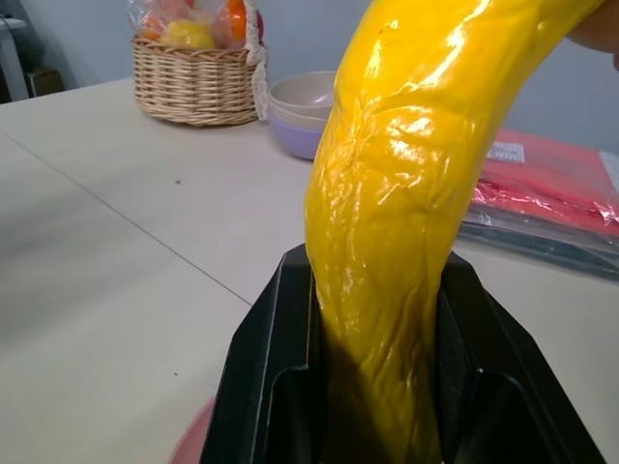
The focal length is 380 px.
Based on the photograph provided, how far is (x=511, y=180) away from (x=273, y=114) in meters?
0.280

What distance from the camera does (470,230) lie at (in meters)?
0.377

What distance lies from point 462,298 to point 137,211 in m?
0.382

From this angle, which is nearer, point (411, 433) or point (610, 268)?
point (411, 433)

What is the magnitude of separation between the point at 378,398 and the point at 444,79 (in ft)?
0.171

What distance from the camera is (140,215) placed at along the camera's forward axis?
384mm

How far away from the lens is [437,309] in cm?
6.6

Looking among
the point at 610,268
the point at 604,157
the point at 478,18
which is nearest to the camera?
the point at 478,18

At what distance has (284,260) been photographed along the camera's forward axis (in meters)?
0.072

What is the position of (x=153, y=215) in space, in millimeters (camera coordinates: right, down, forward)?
(-153, -17, 386)

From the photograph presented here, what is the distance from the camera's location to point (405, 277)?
0.200 ft

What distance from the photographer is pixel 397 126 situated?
6.2cm

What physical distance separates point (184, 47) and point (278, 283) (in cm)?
52.1

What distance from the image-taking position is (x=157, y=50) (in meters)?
0.498

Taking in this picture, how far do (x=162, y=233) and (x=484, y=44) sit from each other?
0.348 m

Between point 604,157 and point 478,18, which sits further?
point 604,157

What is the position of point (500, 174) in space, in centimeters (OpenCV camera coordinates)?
(20.7, -6.0, 40.1)

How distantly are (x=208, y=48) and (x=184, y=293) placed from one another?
0.360 metres

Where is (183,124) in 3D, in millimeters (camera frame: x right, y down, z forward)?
(-176, -156, 553)

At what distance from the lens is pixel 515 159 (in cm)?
44.3

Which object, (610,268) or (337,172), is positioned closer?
(337,172)

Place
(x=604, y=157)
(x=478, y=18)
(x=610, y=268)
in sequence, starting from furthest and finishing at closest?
1. (x=604, y=157)
2. (x=610, y=268)
3. (x=478, y=18)

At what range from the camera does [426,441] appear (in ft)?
0.209
